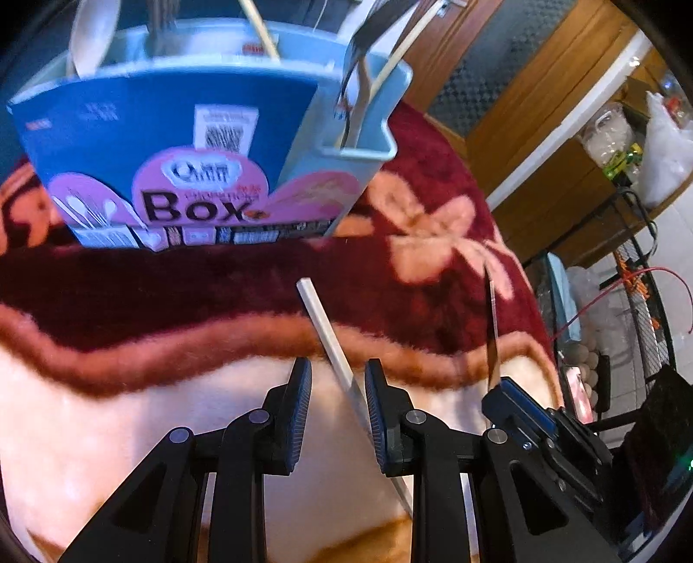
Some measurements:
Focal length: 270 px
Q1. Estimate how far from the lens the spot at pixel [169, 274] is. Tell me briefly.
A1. Depth: 4.8 in.

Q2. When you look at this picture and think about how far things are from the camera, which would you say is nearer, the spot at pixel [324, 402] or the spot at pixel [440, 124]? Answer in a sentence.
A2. The closer one is the spot at pixel [324, 402].

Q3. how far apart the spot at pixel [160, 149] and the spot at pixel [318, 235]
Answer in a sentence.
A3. That's roughly 4.5 in.

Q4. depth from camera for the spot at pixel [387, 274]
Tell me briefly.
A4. Close to 6.8 in.

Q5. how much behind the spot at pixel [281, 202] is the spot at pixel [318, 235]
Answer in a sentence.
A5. It's 2.0 in farther away.

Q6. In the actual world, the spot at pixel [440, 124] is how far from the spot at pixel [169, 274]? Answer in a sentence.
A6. It comes to 56.7 in.

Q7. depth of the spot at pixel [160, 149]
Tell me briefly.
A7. 2.6 in from the camera.

